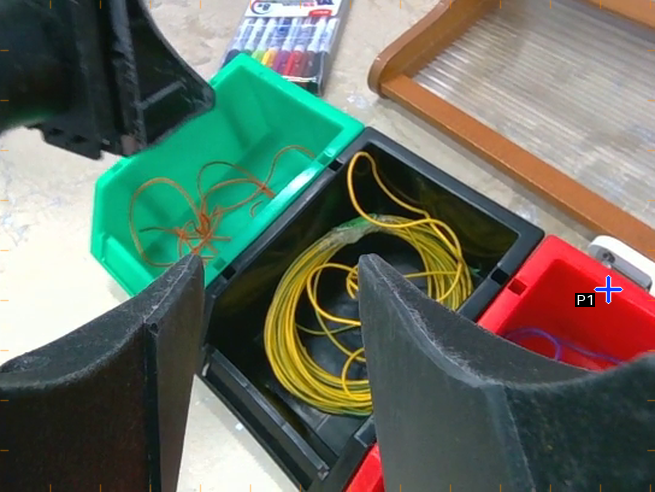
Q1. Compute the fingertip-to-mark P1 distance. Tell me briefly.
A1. The gap is 18.1 centimetres.

